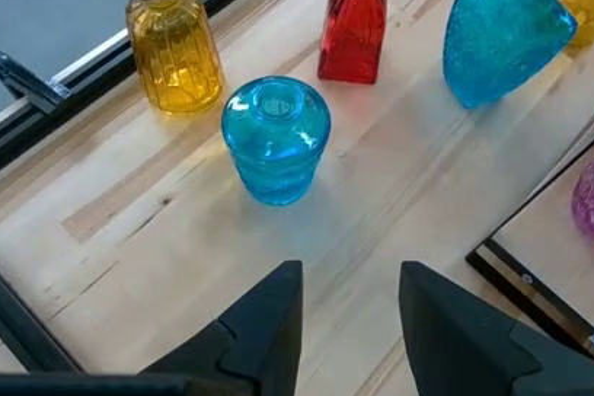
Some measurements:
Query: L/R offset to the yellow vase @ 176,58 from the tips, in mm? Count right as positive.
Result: -110
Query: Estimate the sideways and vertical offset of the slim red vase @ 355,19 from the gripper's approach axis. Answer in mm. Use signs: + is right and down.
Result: (20, -62)
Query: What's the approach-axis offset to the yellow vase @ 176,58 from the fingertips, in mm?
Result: 255
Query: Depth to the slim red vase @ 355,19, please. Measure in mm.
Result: 357
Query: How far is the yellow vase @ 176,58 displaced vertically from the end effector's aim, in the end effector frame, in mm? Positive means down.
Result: -36
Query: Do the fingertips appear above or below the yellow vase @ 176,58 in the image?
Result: below
